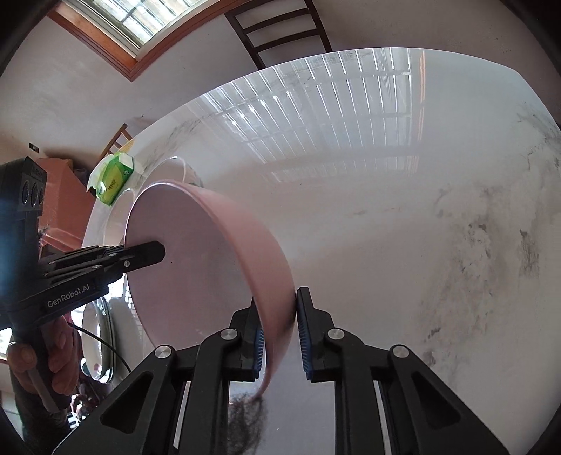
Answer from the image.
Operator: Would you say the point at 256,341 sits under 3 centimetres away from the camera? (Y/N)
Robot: N
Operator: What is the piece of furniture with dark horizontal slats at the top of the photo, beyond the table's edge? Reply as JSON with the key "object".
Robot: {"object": "chair"}
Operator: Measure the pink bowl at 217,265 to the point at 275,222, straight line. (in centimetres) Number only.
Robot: 8.0
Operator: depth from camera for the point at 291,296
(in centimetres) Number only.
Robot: 10.5
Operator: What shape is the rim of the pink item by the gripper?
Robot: Round
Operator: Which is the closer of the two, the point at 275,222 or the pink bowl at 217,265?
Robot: pink bowl at 217,265
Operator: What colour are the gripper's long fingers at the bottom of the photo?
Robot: Black
